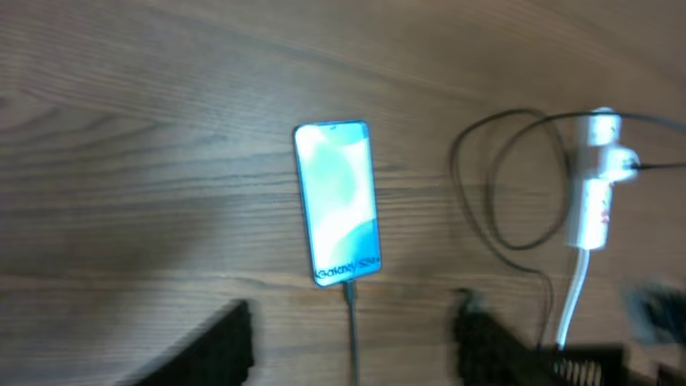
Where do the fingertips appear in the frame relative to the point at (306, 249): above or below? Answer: In the frame, the fingertips are below the point at (306, 249).
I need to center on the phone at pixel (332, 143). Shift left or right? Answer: Hmm, left.
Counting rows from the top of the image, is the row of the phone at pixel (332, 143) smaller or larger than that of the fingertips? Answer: The row number is smaller for the phone at pixel (332, 143).
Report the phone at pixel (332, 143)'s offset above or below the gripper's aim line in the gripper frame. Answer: Move the gripper 3.2 cm down.
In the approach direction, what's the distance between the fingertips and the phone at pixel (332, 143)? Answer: Estimated 25.1 cm.
